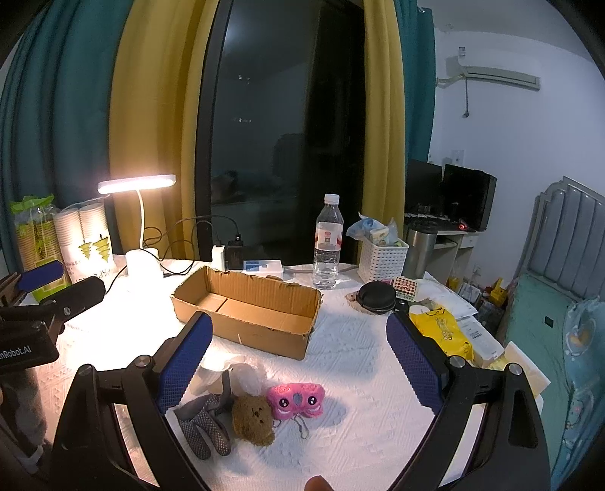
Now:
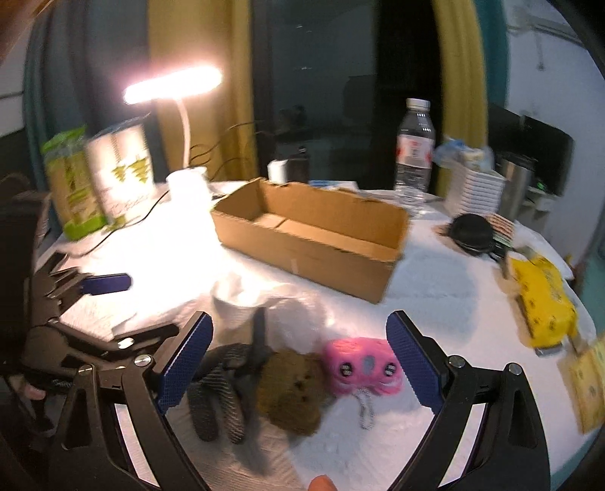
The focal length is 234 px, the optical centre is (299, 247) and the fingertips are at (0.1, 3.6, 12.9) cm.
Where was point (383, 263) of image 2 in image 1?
[300, 336]
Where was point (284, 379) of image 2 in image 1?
[246, 411]
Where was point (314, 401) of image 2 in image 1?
[268, 423]
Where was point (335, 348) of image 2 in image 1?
[275, 391]
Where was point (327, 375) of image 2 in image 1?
[272, 407]
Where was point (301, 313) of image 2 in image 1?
[251, 372]
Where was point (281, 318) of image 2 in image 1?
[238, 376]
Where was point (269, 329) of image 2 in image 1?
[232, 383]
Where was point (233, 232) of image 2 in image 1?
[188, 313]
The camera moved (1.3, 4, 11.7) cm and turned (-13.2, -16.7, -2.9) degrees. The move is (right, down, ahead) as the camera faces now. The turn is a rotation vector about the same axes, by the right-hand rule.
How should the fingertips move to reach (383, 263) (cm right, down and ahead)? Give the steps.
In image 1: (300, 336)
Lens distortion: too large to triangulate
Estimated depth: about 20.9 cm
Right of the camera: about 7.9 cm
Down from the camera: about 1.6 cm
From the fingertips = (right, down, depth) - fingertips = (7.9, 1.6, 20.9) - (0.1, 3.6, 12.9) = (7.8, -2.0, 8.0) cm
Would closing now pinch that exact spot? no
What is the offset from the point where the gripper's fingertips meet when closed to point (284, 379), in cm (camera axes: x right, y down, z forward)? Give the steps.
In image 1: (246, 411)
Lens distortion: too large to triangulate
Estimated depth: about 14.7 cm
Right of the camera: about -1.1 cm
Down from the camera: about 9.4 cm
From the fingertips = (right, down, depth) - fingertips = (-1.1, 9.4, 14.7) - (0.1, 3.6, 12.9) = (-1.2, 5.8, 1.8) cm
Would closing now pinch that exact spot? no
